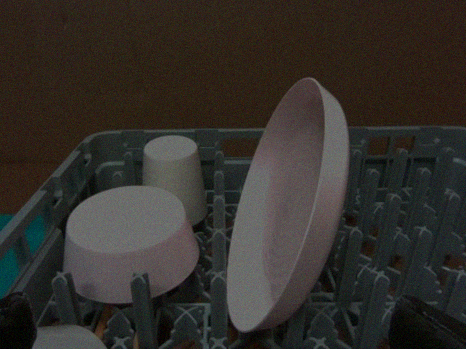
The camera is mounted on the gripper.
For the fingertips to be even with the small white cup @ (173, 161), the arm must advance 27.4cm.
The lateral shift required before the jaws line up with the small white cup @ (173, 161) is 3.8cm to the left.
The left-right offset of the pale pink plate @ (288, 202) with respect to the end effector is 6.1cm to the right.
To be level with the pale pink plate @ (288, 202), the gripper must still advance 18.9cm.
